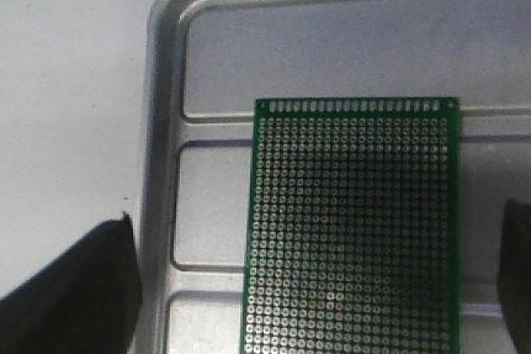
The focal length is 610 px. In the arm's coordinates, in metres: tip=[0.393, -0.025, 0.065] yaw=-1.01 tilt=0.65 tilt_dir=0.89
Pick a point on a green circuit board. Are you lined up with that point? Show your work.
Green circuit board: pixel (350, 242)
Spot straight below the gripper: (371, 254)
Offset right in the picture ≈ -0.006 m
Offset up in the picture ≈ 0.004 m
Picture right, in the arm's axes = (cos(yaw), sin(yaw)) = (cos(-1.01), sin(-1.01)) = (0.532, -0.847)
Picture up, in the arm's axes = (-sin(yaw), cos(yaw)) = (0.847, 0.532)
Move = offset right × picture right + offset up × picture up = -0.006 × (0.532, -0.847) + 0.004 × (0.847, 0.532) = (0.000, 0.007) m
New position = tip + move = (0.393, -0.025) + (0.000, 0.007) = (0.393, -0.018) m
Length of the move = √(0.000² + 0.007²) = 0.007 m
Lined up (within 0.02 m)? 0.007 < 0.02, so yes
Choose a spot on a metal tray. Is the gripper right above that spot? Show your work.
Metal tray: pixel (164, 181)
Spot straight below the gripper: (371, 254)
Offset right in the picture ≈ -0.064 m
Offset up in the picture ≈ 0.022 m
Picture right, in the arm's axes = (cos(yaw), sin(yaw)) = (cos(-1.01), sin(-1.01)) = (0.532, -0.847)
Picture up, in the arm's axes = (-sin(yaw), cos(yaw)) = (0.847, 0.532)
Move = offset right × picture right + offset up × picture up = -0.064 × (0.532, -0.847) + 0.022 × (0.847, 0.532) = (-0.015, 0.066) m
New position = tip + move = (0.393, -0.025) + (-0.015, 0.066) = (0.378, 0.041) m
Length of the move = √((-0.015)² + 0.066²) = 0.068 m
Lined up (within 0.02 m)? 0.068 ≥ 0.02, so no
